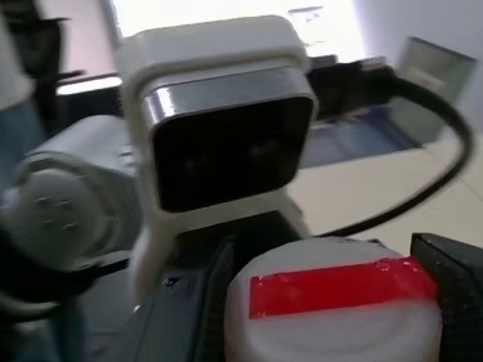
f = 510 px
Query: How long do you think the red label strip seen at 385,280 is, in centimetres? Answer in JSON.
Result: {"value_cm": 3.0}
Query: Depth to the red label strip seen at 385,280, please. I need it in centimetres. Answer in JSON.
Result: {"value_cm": 8.2}
